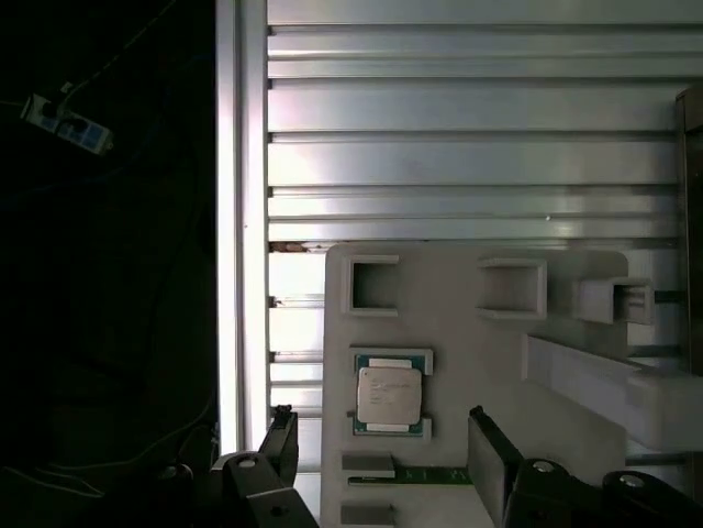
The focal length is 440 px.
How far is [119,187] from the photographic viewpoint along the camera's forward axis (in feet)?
3.686

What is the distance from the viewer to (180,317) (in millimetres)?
1126

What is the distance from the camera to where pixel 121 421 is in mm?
1130

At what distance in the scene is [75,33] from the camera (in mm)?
1129

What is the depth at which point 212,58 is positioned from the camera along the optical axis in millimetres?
1123

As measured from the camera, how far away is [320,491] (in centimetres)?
31.3

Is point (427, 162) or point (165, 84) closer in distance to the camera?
point (427, 162)

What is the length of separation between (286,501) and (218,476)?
0.025 meters

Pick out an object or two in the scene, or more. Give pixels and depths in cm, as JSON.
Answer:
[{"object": "grey fixture plate", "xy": [473, 352], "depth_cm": 30.9}, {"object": "cpu", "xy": [388, 396], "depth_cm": 29.3}]

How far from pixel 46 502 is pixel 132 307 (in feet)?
1.873

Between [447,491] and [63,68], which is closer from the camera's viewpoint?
[447,491]

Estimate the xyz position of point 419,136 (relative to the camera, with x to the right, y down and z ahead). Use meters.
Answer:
(0.051, -0.099, 0.317)

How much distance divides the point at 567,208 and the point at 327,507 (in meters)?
0.275

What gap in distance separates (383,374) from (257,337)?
9.5 cm

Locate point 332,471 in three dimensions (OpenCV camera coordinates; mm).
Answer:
(-12, 141, 307)

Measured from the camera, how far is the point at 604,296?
0.276 metres

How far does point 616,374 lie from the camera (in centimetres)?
19.4

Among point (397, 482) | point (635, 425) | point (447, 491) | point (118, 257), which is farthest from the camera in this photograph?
point (118, 257)
